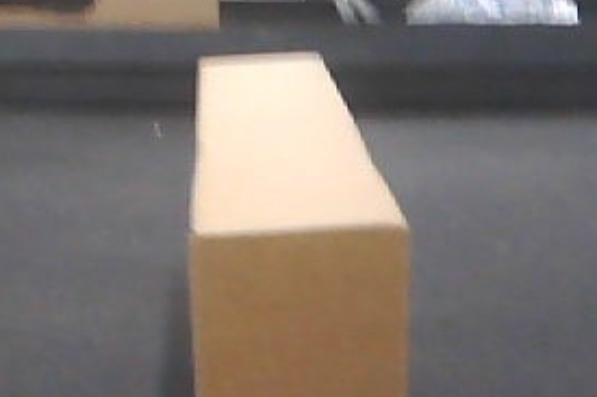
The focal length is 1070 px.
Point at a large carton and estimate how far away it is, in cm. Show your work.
Position in the image: (298, 228)
Edges: (192, 282), (409, 282)
Span in the image = 409 − 192 = 217 px
Physical span ≈ 5.8 cm
Depth = focal length × physical span ÷ span in the image = 1070 × 5.8 ÷ 217 = 28.6 cm
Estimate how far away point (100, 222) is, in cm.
70.6
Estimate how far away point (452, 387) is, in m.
0.50
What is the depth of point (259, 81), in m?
0.46
